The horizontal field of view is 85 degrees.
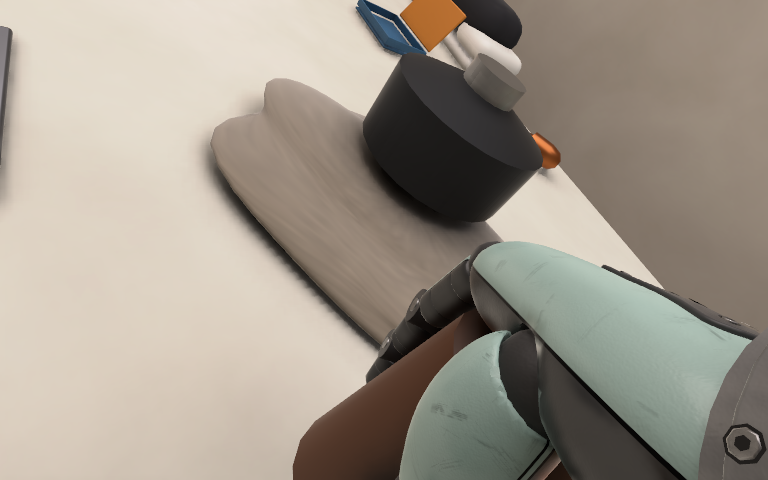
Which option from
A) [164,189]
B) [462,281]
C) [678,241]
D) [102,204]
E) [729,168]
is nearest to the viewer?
[462,281]

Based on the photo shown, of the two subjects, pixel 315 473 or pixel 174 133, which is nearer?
pixel 315 473

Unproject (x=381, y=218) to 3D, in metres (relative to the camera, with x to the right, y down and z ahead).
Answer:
(-0.002, -0.019, 0.368)

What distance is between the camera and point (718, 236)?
1053 mm

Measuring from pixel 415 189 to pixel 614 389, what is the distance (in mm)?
317

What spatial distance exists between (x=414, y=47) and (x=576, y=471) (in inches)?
35.61

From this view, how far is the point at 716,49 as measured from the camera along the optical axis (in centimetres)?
106.2

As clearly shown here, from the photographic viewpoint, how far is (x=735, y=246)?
1027 mm

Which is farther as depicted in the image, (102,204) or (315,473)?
(102,204)

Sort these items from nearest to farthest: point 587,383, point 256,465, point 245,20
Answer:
point 587,383 < point 256,465 < point 245,20

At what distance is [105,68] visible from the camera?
364 mm

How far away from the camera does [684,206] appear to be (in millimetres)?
1109

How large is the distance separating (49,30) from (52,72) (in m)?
0.06

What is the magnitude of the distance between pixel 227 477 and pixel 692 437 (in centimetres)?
22.6

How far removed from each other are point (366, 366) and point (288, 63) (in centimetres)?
42.3

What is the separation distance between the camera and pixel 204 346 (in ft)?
0.83

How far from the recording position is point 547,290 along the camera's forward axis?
8.9cm

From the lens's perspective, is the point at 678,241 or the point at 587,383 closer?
the point at 587,383

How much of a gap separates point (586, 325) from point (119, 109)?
388mm

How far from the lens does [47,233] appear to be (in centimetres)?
24.8

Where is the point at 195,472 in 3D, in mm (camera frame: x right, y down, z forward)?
(-95, 117, 210)

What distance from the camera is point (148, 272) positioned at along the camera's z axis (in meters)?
0.27

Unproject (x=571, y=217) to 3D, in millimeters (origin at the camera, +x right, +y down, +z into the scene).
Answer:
(330, -40, 735)
